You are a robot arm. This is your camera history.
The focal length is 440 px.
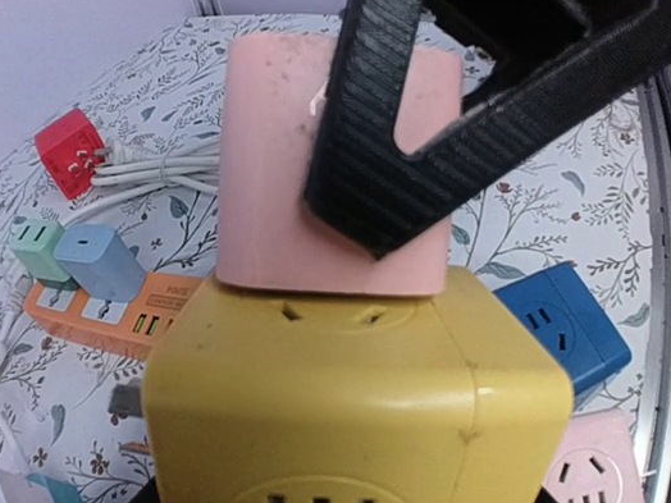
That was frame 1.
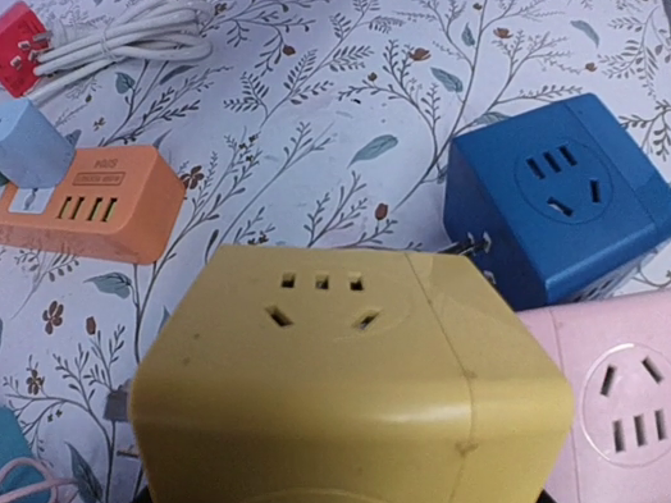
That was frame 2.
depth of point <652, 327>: 9.1 centimeters
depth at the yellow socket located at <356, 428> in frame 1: 4.8 centimeters
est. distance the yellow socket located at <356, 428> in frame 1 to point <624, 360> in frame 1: 15.9 centimeters
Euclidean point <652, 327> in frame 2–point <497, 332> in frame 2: 6.4 centimeters
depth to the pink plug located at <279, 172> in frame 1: 6.6 centimeters
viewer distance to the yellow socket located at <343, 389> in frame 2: 5.0 centimeters
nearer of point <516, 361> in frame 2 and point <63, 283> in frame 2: point <516, 361> in frame 2
